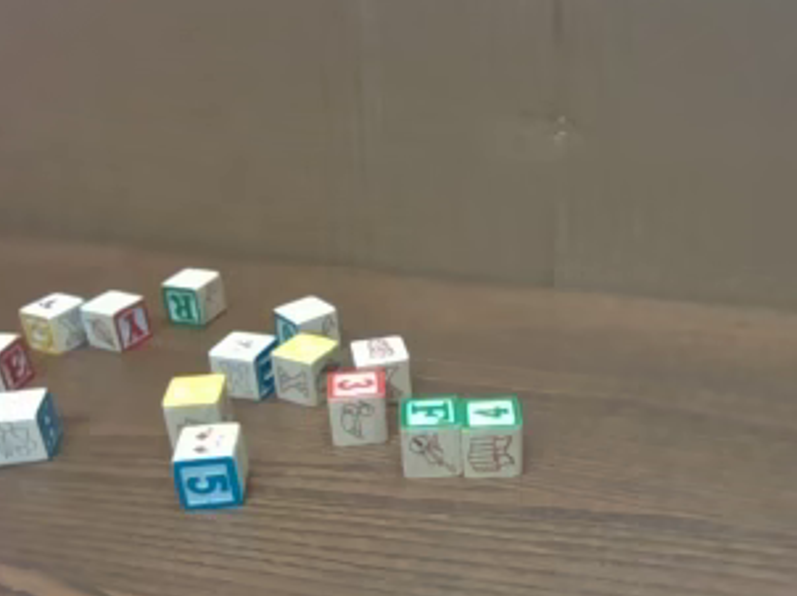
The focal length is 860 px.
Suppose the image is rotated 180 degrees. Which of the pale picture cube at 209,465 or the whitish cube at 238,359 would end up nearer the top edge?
the pale picture cube

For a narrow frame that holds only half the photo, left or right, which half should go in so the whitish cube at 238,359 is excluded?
right

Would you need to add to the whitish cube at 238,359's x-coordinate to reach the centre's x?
yes

